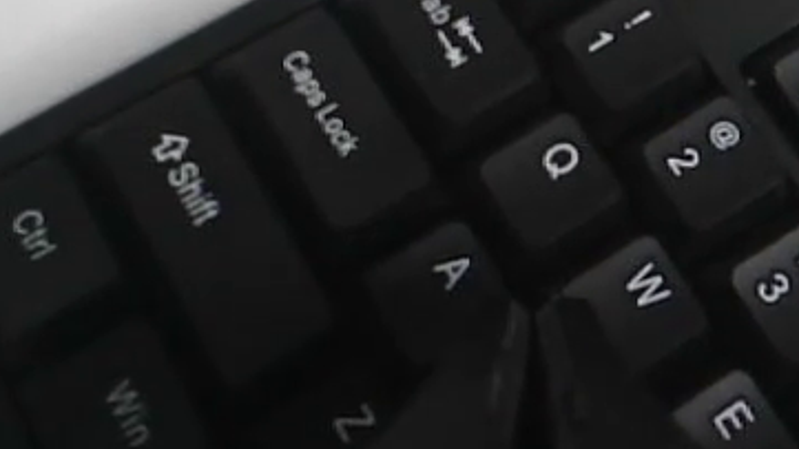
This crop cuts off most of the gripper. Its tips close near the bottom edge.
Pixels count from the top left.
to reach the keyboard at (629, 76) do the jaws go right? Return a boolean. true
The keyboard: still ahead of the fingertips after they advance 0.086 m in the direction they face? Return a boolean. false
